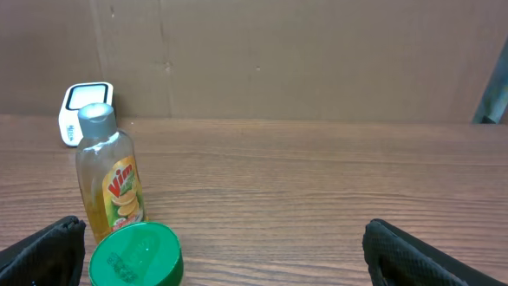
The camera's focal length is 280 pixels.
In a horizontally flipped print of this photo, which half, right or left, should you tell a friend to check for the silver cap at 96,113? right
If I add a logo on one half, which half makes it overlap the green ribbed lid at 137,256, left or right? left
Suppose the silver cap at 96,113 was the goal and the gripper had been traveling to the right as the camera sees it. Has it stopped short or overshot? overshot
